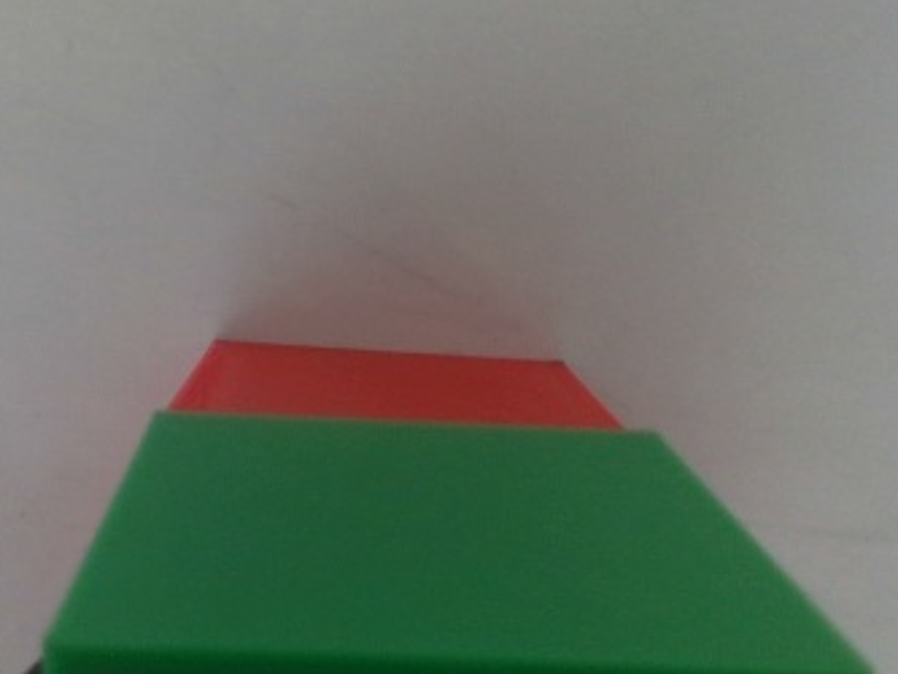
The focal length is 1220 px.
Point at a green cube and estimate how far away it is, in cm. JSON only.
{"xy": [438, 651], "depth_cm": 8.0}
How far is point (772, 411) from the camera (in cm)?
17.0
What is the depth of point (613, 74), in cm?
16.0
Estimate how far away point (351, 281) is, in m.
0.168
